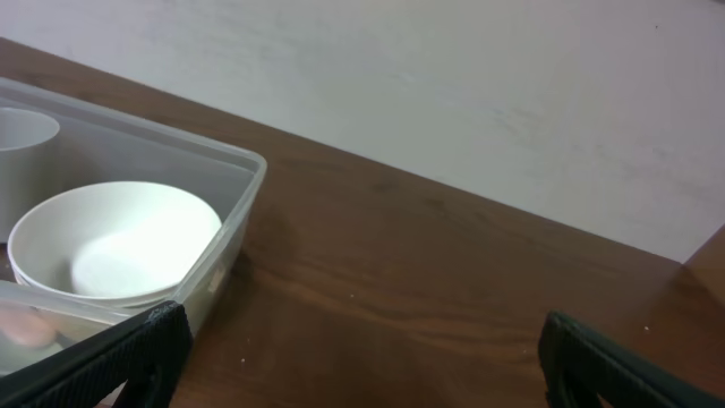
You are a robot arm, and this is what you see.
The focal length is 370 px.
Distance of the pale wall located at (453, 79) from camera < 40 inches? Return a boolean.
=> true
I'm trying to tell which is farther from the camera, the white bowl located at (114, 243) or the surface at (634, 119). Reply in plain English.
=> Of the pair the white bowl located at (114, 243) and the surface at (634, 119), the one farther out is the surface at (634, 119).
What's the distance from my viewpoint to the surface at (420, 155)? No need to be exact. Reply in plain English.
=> The z-distance from the camera to the surface at (420, 155) is 23 inches.
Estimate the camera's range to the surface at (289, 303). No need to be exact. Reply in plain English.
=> The surface at (289, 303) has a depth from the camera of 12 inches.
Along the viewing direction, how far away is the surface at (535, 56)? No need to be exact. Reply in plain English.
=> The surface at (535, 56) appears at a camera distance of 20 inches.
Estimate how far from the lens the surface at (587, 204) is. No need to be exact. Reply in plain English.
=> The surface at (587, 204) sits 24 inches from the camera.
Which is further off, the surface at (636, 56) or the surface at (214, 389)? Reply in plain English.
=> Comparing the surface at (636, 56) with the surface at (214, 389), the object at greater depth is the surface at (636, 56).
